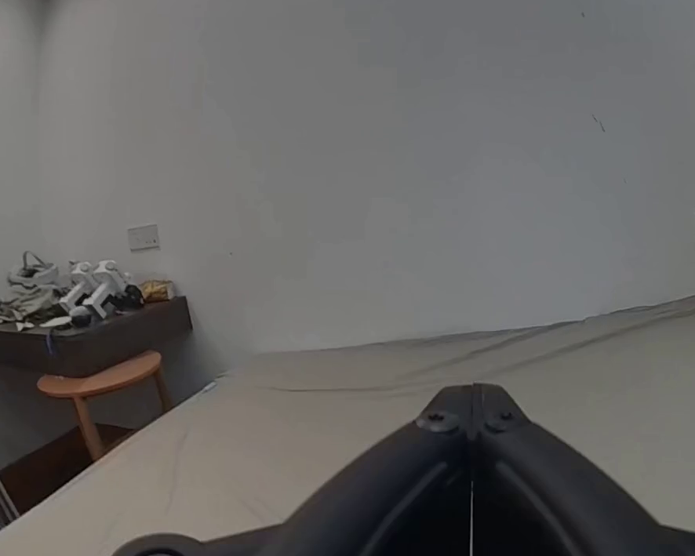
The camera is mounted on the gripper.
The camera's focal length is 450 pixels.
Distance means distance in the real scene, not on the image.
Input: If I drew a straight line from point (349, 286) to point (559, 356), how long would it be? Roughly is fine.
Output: About 74 centimeters, straight-line.
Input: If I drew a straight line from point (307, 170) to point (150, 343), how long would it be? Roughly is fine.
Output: About 85 centimeters, straight-line.
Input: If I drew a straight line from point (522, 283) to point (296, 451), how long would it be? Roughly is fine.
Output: About 88 centimeters, straight-line.
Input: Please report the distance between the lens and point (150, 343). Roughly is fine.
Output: It's about 157 centimeters away.
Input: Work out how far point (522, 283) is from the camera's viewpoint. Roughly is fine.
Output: Its depth is about 138 centimeters.
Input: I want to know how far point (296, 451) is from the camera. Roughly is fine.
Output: It's 95 centimeters away.
